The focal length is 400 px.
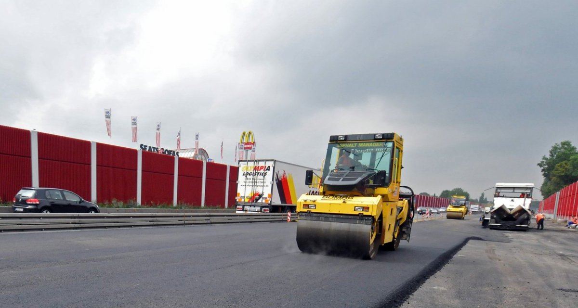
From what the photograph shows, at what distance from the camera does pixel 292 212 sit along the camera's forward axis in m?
27.9

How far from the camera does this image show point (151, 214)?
16047 mm

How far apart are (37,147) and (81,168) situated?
2993 mm

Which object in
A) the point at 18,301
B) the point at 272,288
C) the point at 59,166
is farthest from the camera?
the point at 59,166

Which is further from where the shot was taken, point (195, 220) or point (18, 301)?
point (195, 220)

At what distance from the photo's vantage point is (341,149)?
10.0 meters

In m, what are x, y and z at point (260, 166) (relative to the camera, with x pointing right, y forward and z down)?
(-1.73, 24.45, 0.78)

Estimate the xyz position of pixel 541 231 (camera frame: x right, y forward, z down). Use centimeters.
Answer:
(1611, 2552, 497)

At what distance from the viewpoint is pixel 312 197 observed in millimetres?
9125

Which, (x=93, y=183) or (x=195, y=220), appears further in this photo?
(x=93, y=183)

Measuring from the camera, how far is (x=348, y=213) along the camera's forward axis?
846 centimetres

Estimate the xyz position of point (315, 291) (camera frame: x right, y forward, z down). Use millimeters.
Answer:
(381, 5695, 1961)

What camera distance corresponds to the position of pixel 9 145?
19844 mm

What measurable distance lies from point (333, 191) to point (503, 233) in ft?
56.2

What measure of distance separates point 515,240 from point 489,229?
28.2 ft

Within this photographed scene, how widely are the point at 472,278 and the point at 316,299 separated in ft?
12.2

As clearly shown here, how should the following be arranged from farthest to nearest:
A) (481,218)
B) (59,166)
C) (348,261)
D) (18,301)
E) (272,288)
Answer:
(481,218) > (59,166) > (348,261) > (272,288) > (18,301)

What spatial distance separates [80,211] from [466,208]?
4540cm

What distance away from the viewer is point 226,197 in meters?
36.4

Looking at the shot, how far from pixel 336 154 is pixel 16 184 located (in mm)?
18239

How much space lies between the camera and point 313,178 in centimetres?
1039

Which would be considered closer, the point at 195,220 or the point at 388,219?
the point at 388,219

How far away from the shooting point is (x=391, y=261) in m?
8.97
